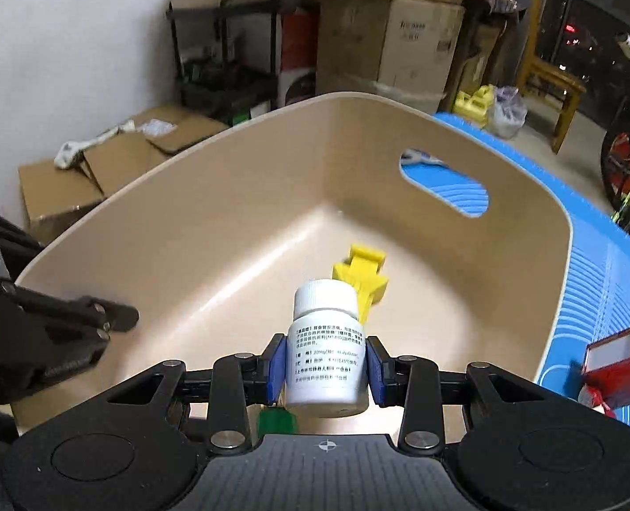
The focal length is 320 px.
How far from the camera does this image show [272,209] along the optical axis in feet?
0.838

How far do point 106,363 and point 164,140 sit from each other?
75.5 centimetres

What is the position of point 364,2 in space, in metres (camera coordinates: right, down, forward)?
(0.115, -0.637, 0.637)

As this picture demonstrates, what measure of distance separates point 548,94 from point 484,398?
222.6cm

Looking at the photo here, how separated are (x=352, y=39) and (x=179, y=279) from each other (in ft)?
2.666

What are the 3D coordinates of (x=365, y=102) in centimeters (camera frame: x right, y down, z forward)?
(3.9, -12.0, 23.6)

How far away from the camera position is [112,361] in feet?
0.606

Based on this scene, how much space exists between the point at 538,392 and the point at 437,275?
0.689ft

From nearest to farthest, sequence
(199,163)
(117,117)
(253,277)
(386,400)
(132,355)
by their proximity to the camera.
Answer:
(386,400)
(199,163)
(132,355)
(253,277)
(117,117)

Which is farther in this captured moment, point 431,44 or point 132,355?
point 431,44

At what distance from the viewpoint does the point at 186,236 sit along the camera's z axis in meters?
0.200

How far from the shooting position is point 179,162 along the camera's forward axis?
168 mm

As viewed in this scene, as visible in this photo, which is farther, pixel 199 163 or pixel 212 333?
pixel 212 333

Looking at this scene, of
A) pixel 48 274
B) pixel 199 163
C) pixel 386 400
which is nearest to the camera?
pixel 386 400

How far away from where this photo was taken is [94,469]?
0.039 metres

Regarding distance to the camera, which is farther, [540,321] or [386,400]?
[540,321]

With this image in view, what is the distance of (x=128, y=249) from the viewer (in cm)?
16.6

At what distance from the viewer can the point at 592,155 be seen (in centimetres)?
146.6

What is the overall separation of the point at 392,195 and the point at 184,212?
0.171m

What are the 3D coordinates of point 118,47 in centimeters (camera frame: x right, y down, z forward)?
(-60.8, -64.3, 72.4)

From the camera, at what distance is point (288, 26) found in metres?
0.772

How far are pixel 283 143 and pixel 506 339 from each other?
195mm

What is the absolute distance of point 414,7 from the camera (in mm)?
632
